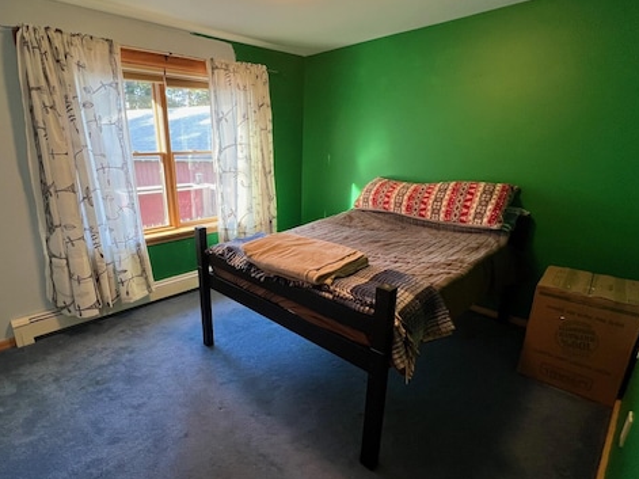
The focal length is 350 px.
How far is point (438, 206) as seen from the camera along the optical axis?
274 cm

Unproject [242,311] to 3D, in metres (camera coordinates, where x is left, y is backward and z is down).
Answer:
(0.64, -2.78, 0.59)

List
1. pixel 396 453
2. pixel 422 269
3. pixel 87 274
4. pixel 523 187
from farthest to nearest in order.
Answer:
pixel 523 187 > pixel 87 274 > pixel 422 269 > pixel 396 453

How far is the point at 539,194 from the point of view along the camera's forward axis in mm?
2653

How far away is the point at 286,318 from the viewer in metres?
1.78

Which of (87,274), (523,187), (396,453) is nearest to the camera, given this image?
(396,453)

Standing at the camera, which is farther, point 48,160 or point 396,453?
point 48,160

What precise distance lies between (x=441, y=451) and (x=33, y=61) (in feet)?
9.90

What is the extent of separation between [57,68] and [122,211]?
0.95 meters

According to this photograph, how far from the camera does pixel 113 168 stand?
2.38 meters

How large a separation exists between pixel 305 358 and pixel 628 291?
1.78 m

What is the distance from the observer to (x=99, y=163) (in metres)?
2.31

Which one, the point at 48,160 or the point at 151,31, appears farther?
the point at 151,31

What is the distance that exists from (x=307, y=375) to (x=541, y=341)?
133 centimetres

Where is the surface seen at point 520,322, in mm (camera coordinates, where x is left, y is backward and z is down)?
(-1466, -2819, 632)

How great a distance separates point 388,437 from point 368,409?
343 mm

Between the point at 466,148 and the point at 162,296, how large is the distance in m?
2.74

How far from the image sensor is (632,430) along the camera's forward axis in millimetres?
1248

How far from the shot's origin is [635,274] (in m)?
2.40

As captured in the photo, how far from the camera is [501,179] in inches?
109

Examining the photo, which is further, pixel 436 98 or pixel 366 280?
pixel 436 98

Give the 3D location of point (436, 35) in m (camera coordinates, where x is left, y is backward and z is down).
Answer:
(-0.84, -2.87, -1.50)

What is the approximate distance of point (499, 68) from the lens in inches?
105
